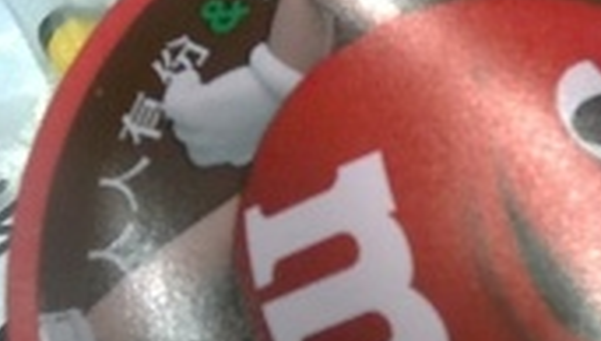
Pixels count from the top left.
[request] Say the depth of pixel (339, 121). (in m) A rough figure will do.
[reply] 0.07 metres
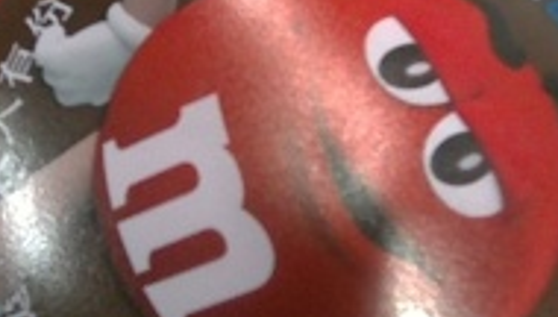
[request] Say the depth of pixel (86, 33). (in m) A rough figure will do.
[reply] 0.06 metres
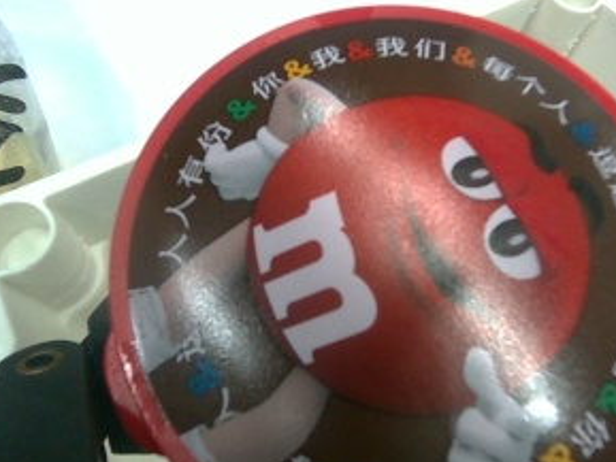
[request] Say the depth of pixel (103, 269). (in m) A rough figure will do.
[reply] 0.12 metres
